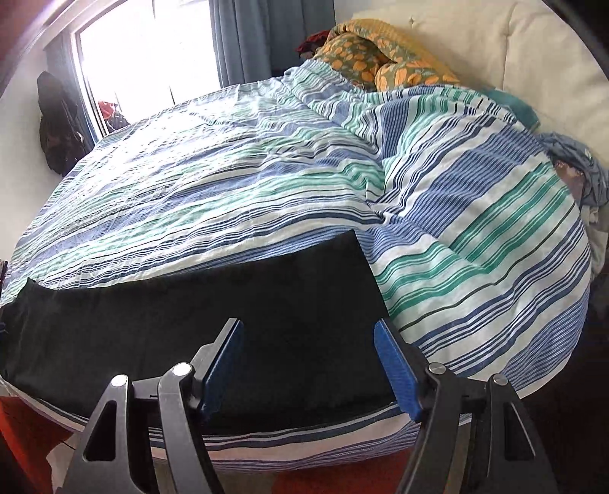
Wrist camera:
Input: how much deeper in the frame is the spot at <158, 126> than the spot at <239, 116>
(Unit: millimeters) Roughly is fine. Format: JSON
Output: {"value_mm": 207}
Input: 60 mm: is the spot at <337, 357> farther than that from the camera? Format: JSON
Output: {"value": true}
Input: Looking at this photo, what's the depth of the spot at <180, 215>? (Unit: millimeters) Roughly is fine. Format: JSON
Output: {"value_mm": 299}
